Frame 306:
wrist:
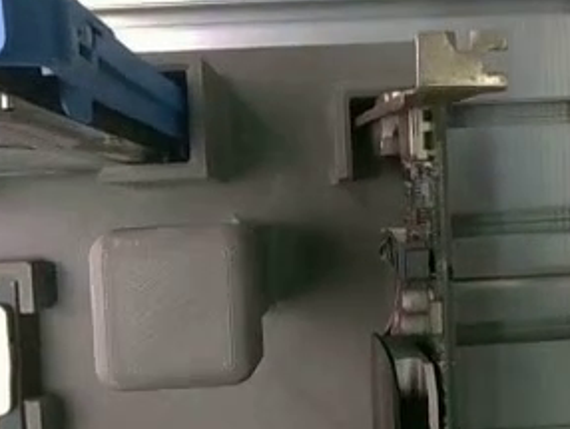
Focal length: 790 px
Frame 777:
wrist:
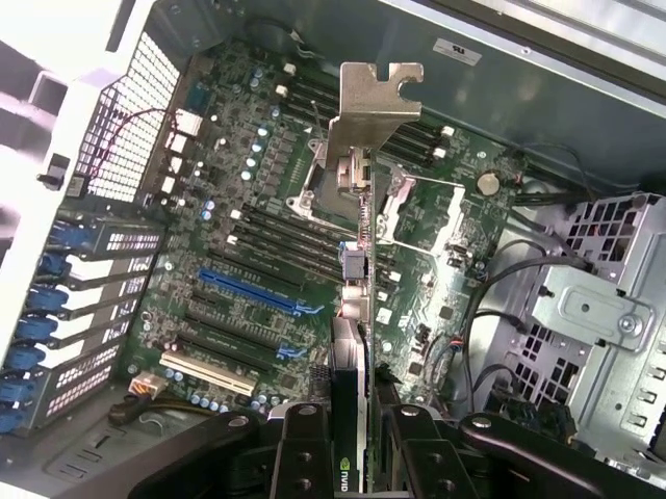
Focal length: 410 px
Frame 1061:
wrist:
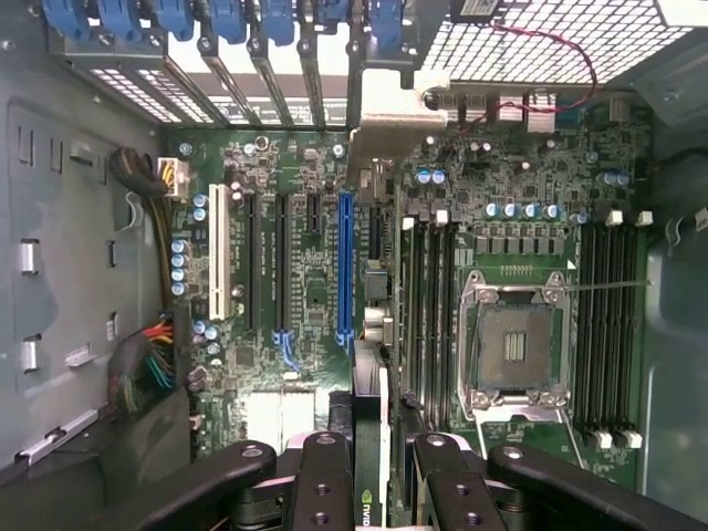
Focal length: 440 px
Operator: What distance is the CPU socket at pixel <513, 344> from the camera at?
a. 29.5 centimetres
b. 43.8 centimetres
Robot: a
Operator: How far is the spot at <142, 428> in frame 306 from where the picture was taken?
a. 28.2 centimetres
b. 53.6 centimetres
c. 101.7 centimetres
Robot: a
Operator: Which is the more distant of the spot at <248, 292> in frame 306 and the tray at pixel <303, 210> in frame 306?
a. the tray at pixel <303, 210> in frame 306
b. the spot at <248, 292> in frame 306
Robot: a
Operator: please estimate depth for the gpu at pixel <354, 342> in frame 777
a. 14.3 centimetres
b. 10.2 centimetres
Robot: a
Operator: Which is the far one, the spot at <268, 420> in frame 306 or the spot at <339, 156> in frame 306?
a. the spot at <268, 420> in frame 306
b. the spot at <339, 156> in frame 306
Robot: a
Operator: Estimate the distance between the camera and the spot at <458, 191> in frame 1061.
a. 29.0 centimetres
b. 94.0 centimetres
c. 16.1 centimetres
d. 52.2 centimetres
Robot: a
